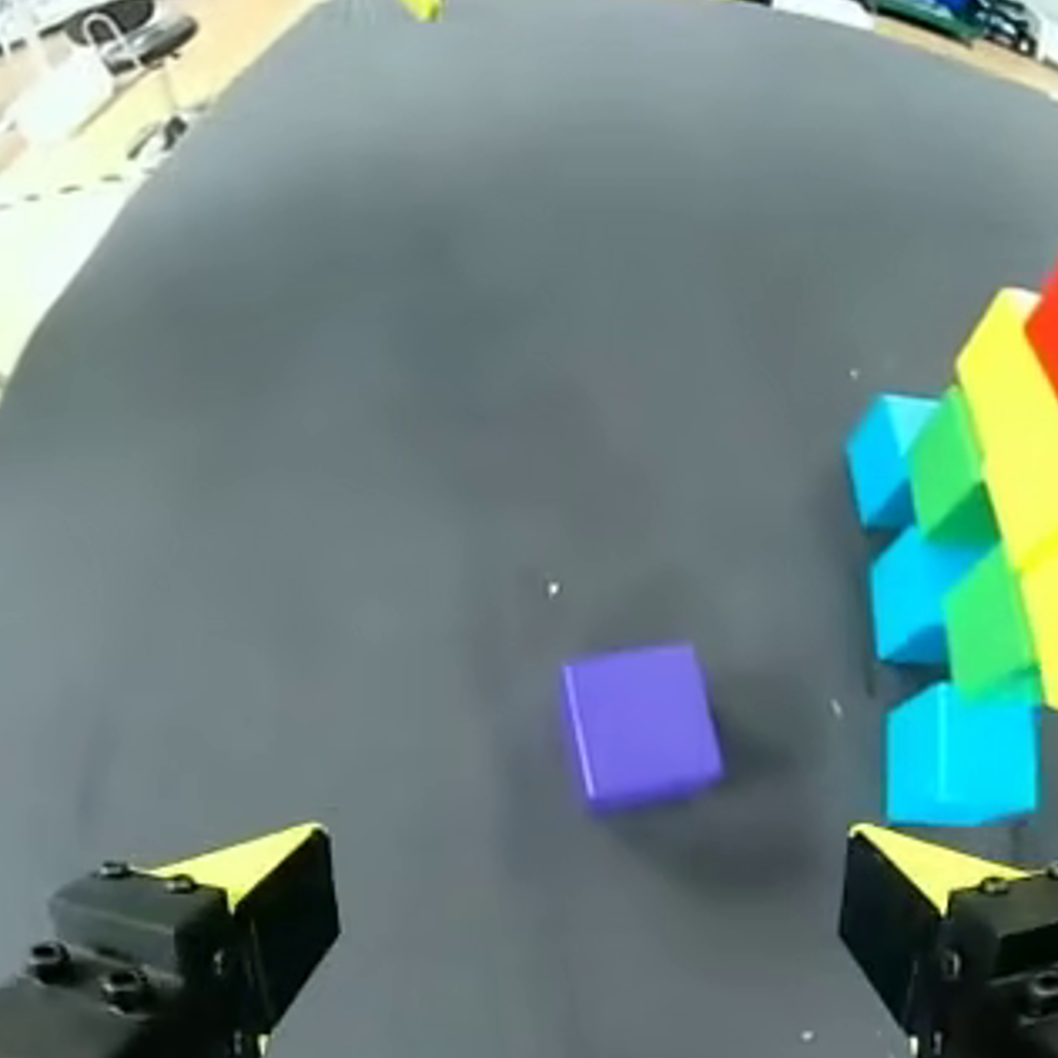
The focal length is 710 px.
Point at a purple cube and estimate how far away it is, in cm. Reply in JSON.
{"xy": [644, 724], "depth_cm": 14.6}
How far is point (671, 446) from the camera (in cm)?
21.4
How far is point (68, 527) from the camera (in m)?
0.185
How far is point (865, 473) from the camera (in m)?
0.208
